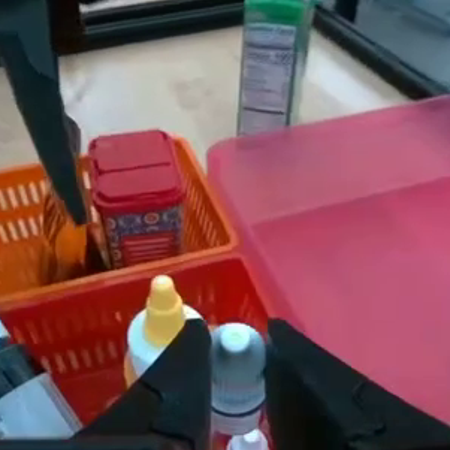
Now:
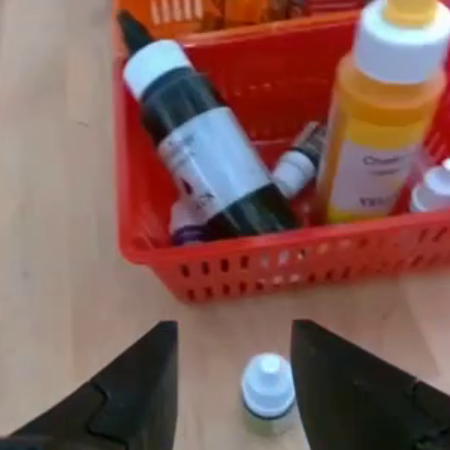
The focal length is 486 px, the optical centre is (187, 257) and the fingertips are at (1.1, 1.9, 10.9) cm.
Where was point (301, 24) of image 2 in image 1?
[111, 277]
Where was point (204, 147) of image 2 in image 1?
[15, 423]
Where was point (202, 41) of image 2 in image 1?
[21, 300]
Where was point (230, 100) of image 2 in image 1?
[56, 345]
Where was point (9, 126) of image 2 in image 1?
out of view
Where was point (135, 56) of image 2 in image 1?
out of view
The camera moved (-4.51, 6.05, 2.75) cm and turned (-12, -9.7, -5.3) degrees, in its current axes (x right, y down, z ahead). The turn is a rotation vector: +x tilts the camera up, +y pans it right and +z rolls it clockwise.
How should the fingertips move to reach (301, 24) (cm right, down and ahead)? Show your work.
Same point in image 1: (111, 277)
Lens distortion: small
With the camera's turn undone = (111, 277) rotated by (12, 9.7, 5.3) degrees = (197, 171)
Parallax in y = 171 - 24 = 147 px
Pixels from centre = 171 - 257 = -86 px
Depth = (focal length * move down - pixels from centre * move ahead) / parallax = (486 * 6.05 - (-86) * 2.75) / 147 = (2940.3 - (-236.5)) / 147 = 3176.8 / 147 = 21.6 cm
Right of the camera = (x - centre x) * depth / focal length = (301 - 187) * 21.6 / 486 = 5.1 cm
Down from the camera = (y - centre y) * depth / focal length = (24 - 257) * 21.6 / 486 = -10.4 cm
From the fingertips = (right, down, depth) - fingertips = (5.1, -10.4, 21.6) - (1.1, 1.9, 10.9) = (4.0, -12.3, 10.7) cm
Between the fingers? no
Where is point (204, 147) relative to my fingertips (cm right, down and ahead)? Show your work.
Same point in image 1: (15, 423)
Lens distortion: small
With the camera's turn undone = (15, 423) rotated by (12, 9.7, 5.3) degrees = (100, 299)
Parallax in y = 299 - 147 = 152 px
Pixels from centre = 299 - 257 = 42 px
Depth = (focal length * move down - pixels from centre * move ahead) / parallax = (486 * 6.05 - 42 * 2.75) / 152 = (2940.3 - 115.5) / 152 = 2824.8 / 152 = 18.6 cm
Right of the camera = (x - centre x) * depth / focal length = (204 - 187) * 18.6 / 486 = 0.7 cm
Down from the camera = (y - centre y) * depth / focal length = (147 - 257) * 18.6 / 486 = -4.2 cm
From the fingertips = (right, down, depth) - fingertips = (0.7, -4.2, 18.6) - (1.1, 1.9, 10.9) = (-0.4, -6.1, 7.7) cm
Between the fingers? no
